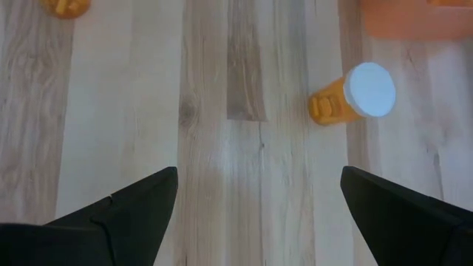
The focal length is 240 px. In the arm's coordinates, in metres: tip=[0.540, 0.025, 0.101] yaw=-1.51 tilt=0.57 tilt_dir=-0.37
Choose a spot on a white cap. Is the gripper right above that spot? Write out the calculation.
White cap: at (368, 87)
Going straight down, the gripper lands at: (217, 173)
Gap right in the image ≈ 0.108 m
Gap up in the image ≈ 0.068 m
Image right, in the arm's axes = (cos(yaw), sin(yaw)) = (cos(-1.51), sin(-1.51)) = (0.061, -0.998)
Image up, in the arm's axes = (-sin(yaw), cos(yaw)) = (0.998, 0.061)
Move = gap right * image right + gap up * image up = 0.108 * (0.061, -0.998) + 0.068 * (0.998, 0.061) = (0.074, -0.104) m
Target = tip + move = (0.540, 0.025) + (0.074, -0.104) = (0.614, -0.079) m
Distance to move = sqrt(0.074^2 + (-0.104)^2) = 0.128 m
Lined up (within 0.02 m)? 0.128 >= 0.02, so no
